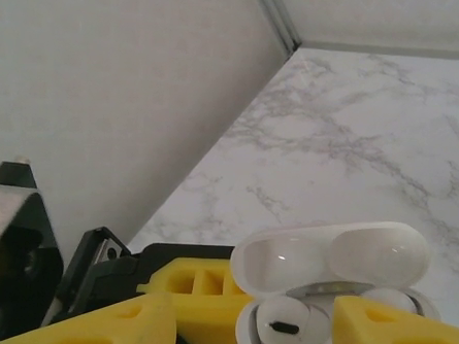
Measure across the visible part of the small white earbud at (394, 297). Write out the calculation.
Real span: about 1.3 cm
Edges: (371, 290), (415, 305)
Span in the image = sqrt((415 - 371)^2 + (305 - 290)^2) = 46 px
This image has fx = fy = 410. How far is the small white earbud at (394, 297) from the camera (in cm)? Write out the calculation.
Distance = focal length * real span / span in the image = 410 * 1.3 / 46 = 11.6 cm
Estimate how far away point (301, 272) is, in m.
0.127
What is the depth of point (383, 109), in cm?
61.7
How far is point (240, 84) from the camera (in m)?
0.852
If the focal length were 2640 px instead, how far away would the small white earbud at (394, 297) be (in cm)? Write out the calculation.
Distance = focal length * real span / span in the image = 2640 * 1.3 / 46 = 74.6 cm
